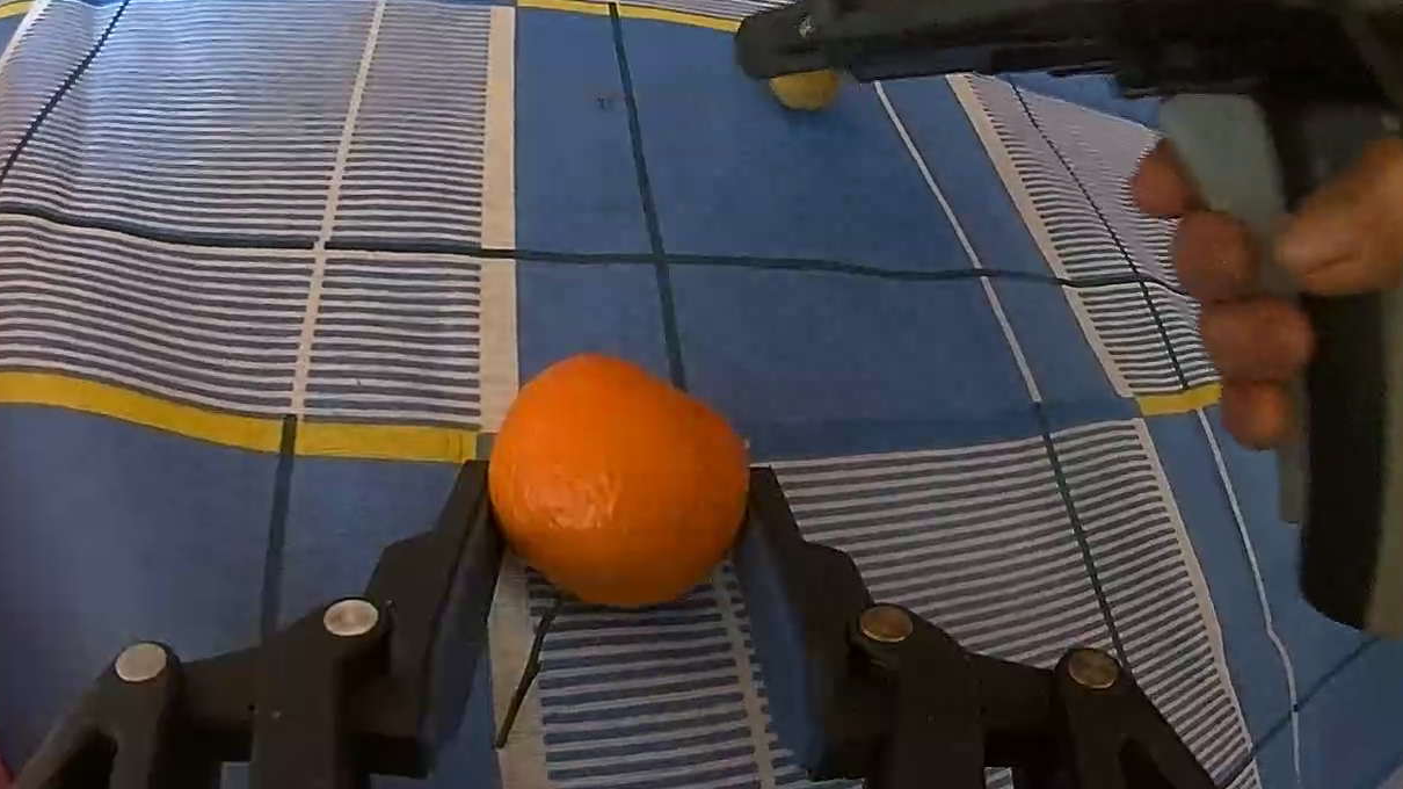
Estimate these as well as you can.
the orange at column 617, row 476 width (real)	1.5 inches
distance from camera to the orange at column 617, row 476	3.9 inches
